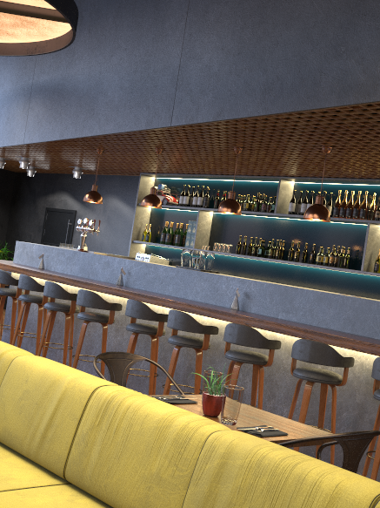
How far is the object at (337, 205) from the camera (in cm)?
911.9
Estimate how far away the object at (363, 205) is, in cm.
883.3
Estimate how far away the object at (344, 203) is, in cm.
905.0
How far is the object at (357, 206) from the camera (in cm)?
890.3
